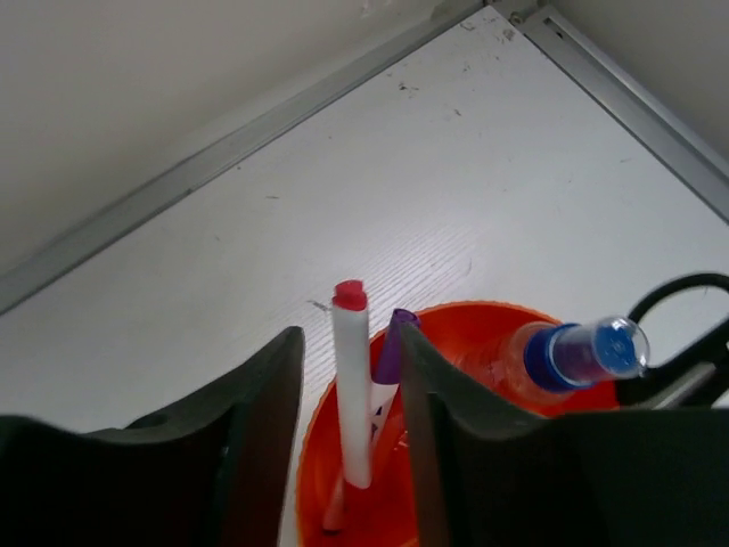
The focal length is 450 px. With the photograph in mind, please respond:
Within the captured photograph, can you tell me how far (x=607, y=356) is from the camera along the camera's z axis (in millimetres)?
119

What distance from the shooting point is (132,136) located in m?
0.272

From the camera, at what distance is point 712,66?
0.330m

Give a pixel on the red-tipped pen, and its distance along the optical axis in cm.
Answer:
(351, 400), 15.1 cm

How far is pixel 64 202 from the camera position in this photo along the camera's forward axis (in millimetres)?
277

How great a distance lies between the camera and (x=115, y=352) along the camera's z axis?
26.8 centimetres

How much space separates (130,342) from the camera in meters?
0.271

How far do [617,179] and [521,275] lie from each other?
109 mm

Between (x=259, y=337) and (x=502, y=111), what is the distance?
0.240m

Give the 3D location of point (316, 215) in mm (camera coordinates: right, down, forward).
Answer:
(-34, -41, 302)

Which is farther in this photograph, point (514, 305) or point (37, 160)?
point (37, 160)

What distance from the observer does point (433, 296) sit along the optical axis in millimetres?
289

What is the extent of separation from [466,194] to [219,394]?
258 millimetres

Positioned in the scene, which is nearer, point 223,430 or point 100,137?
point 223,430

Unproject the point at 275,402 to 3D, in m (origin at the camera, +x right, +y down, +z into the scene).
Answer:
(-0.020, 0.028, 0.100)

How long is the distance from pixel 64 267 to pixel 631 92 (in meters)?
0.445

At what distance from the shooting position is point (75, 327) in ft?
0.890

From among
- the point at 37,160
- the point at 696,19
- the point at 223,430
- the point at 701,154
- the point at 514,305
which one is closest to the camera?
the point at 223,430
